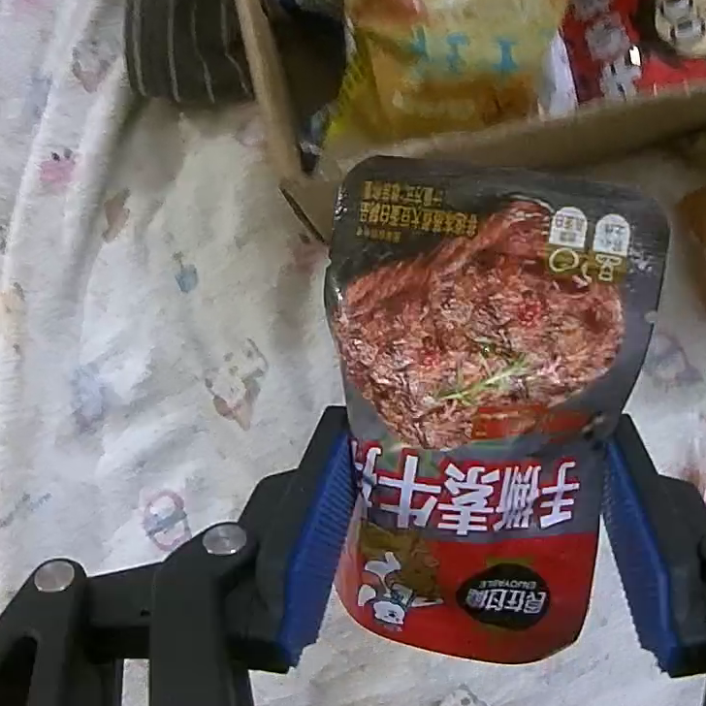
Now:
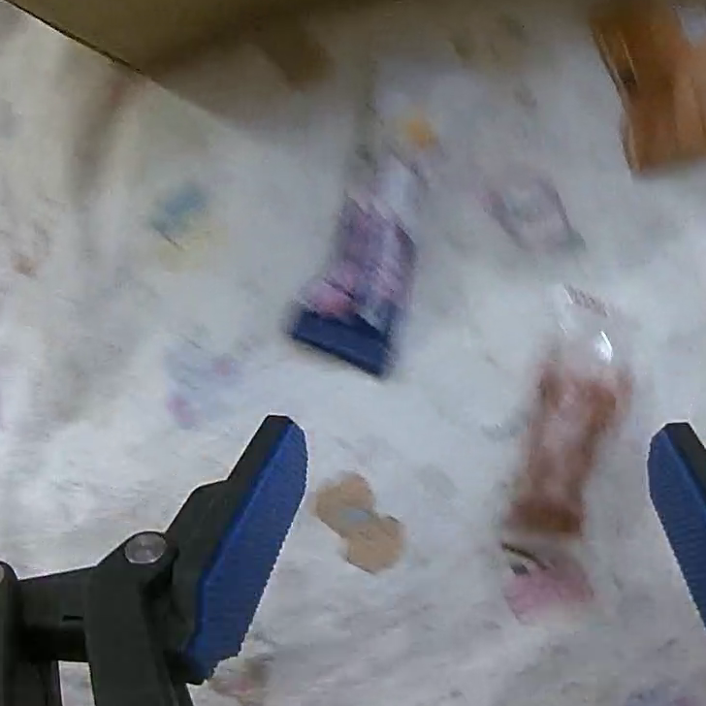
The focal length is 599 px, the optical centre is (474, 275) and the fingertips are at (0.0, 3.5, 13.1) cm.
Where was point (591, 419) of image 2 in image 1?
out of view
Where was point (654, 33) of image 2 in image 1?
out of view
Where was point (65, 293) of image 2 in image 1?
[270, 432]
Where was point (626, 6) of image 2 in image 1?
out of view
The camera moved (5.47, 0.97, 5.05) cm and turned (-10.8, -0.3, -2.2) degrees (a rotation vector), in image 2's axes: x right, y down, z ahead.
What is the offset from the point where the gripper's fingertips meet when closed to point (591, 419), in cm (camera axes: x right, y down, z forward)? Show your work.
In image 1: out of view, so can't triangulate
Depth ≈ 15.2 cm
Right of the camera ≈ 3.1 cm
Down from the camera ≈ 3.8 cm
From the fingertips = (right, down, depth) - fingertips = (3.1, 3.8, 15.2) - (0.0, 3.5, 13.1) = (3.1, 0.3, 2.1) cm
Between the fingers? no
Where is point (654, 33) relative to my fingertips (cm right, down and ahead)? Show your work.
In image 1: out of view, so can't triangulate
Depth ≈ 16.9 cm
Right of the camera ≈ 5.6 cm
Down from the camera ≈ -7.5 cm
From the fingertips = (right, down, depth) - fingertips = (5.6, -7.5, 16.9) - (0.0, 3.5, 13.1) = (5.6, -11.0, 3.8) cm
Between the fingers? no
